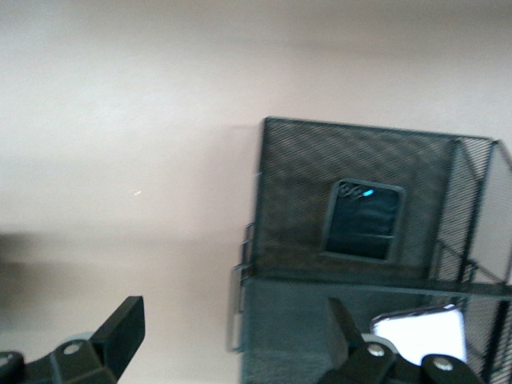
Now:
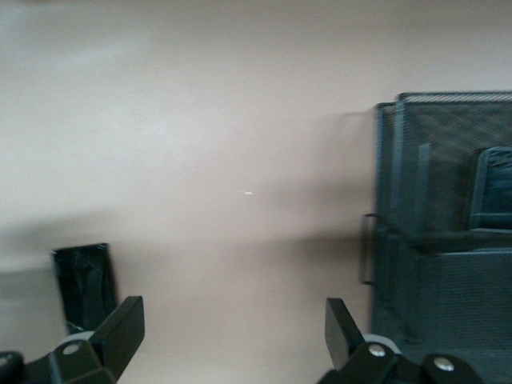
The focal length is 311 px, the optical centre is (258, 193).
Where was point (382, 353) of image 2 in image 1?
on the gripper
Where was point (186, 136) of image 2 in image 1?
[78, 131]
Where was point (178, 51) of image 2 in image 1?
[73, 46]
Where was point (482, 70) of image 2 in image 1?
[367, 98]
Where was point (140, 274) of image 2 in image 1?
[31, 259]
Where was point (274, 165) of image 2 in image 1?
[163, 168]
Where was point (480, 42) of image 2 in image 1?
[368, 71]
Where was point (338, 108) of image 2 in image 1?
[227, 120]
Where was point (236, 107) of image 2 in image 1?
[128, 108]
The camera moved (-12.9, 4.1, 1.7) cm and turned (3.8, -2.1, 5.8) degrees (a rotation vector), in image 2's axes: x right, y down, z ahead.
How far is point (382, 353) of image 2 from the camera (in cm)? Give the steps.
Same point in image 1: it moves with the camera, so can't triangulate
Depth by eye ≈ 10.2 cm
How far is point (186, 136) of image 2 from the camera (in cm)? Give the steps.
Same point in image 1: (78, 131)
Lens distortion: small
Corrected for the turn = (78, 131) rotated by (-3.8, 2.1, -5.8) degrees = (90, 171)
Shift in x = 90 - 186 = -96 px
Pixels from centre = 90 - 258 = -168 px
Depth = (focal length × move right - pixels from centre × move ahead) / shift = (311 × (-12.9) - (-168) × 1.7) / (-96) = (-4011.9 - (-285.6)) / (-96) = -3726.3 / (-96) = 38.8 cm
